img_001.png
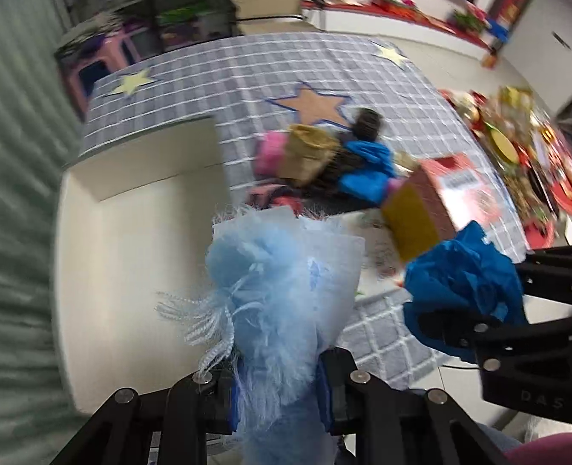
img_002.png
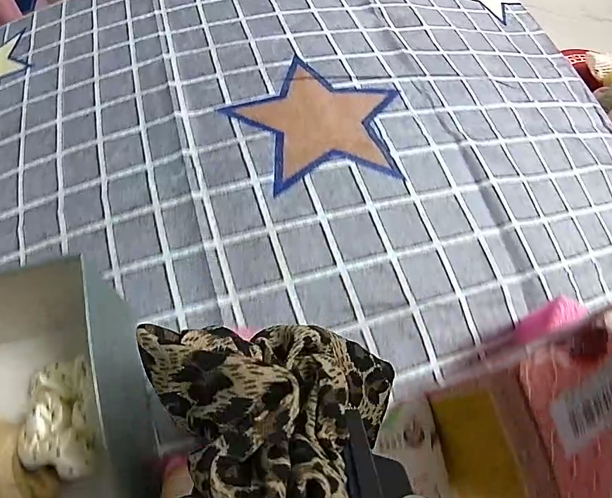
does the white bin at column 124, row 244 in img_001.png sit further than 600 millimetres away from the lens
No.
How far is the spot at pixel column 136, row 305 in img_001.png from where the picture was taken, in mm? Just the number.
267
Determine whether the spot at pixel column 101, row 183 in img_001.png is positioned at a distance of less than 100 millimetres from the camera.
No.
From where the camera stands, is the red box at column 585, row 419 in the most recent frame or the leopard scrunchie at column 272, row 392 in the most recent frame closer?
leopard scrunchie
